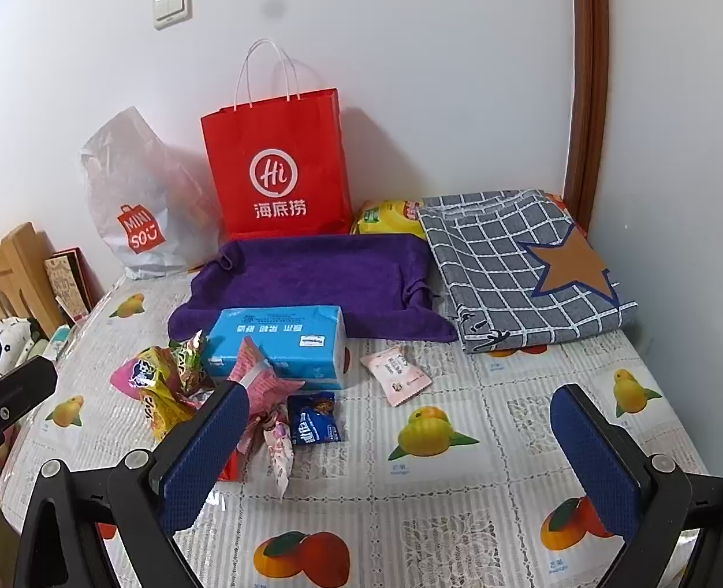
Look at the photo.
Locate a yellow bag and estimate the distance from the camera (cm).
Answer:
[387, 219], 61 cm
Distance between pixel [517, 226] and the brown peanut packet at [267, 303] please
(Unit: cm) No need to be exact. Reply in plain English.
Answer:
No brown peanut packet in view, so I can't say.
Give me the range from the camera to pixel [267, 479]. (Unit: cm) No need to be exact. Reply in plain English.
Answer:
Estimated at 30 cm.
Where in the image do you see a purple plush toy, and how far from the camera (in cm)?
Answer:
I don't see a purple plush toy.
dark blue cookie packet visible?
Answer:
Yes.
